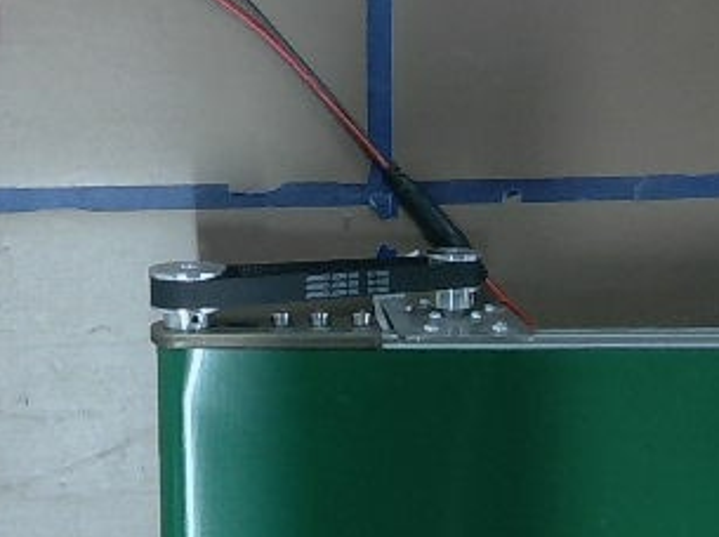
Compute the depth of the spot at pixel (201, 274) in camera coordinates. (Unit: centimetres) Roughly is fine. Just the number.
38
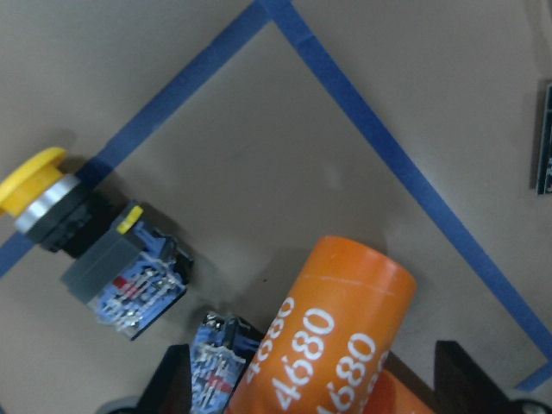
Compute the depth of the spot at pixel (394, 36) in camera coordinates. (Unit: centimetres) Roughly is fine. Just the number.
17
